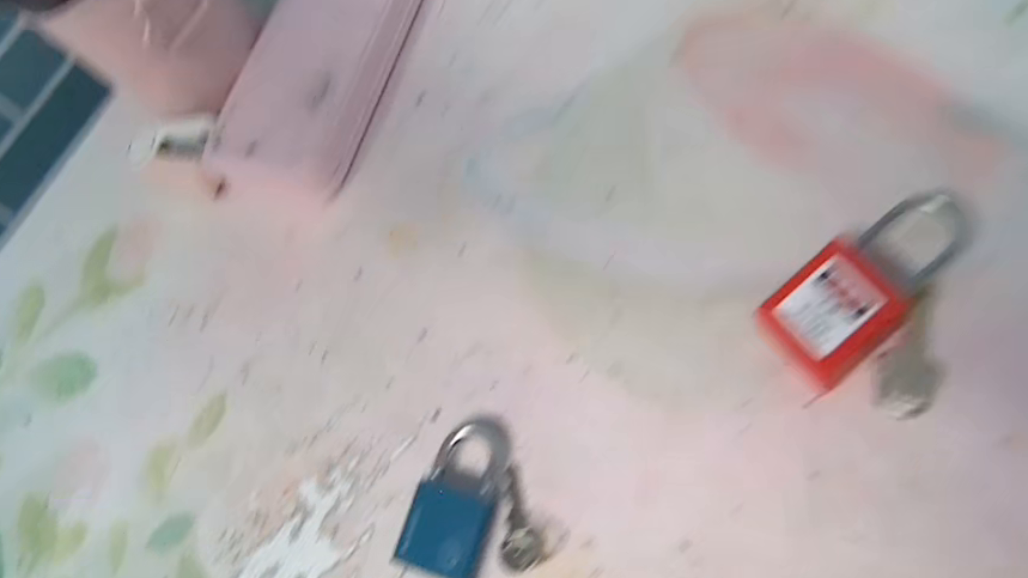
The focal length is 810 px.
The small blue padlock @ (451, 513) is fixed in place; which horizontal direction should the red padlock @ (827, 318) be shifted to reach it? left
Determine whether the red padlock @ (827, 318) is down or up from the small blue padlock @ (451, 513) in the image. up
